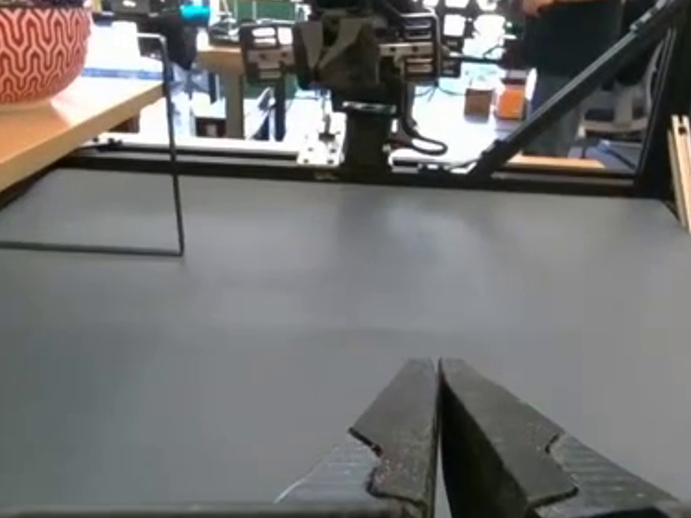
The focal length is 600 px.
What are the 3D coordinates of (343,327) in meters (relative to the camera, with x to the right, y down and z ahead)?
(-0.001, 0.050, 0.433)

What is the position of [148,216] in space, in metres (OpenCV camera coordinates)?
(-0.196, -0.042, 0.610)

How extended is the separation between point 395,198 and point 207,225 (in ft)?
0.74

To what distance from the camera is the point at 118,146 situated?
0.79 m

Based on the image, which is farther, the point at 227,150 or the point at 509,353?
the point at 227,150

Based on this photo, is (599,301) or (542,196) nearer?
(599,301)

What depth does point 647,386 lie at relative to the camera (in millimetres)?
380

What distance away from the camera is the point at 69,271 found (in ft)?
1.61

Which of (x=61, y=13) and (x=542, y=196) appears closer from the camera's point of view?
(x=61, y=13)

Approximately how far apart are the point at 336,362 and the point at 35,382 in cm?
18.0

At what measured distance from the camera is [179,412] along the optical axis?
0.34m

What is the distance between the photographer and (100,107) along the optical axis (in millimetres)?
375

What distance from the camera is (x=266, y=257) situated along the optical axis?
534mm

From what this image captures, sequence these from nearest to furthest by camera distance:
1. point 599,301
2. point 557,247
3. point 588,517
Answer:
point 588,517, point 599,301, point 557,247

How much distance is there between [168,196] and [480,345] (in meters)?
0.41

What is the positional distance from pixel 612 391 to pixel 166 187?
1.720 ft

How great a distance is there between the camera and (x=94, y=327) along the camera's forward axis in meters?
0.42

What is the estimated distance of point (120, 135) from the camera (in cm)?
83.6

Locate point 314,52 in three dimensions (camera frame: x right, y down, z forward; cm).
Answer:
(-2.7, -18.2, 53.6)

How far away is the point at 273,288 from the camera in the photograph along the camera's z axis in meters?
0.48

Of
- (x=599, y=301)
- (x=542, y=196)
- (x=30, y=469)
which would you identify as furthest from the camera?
(x=542, y=196)

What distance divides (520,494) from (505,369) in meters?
0.35

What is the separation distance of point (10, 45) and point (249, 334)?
218 mm
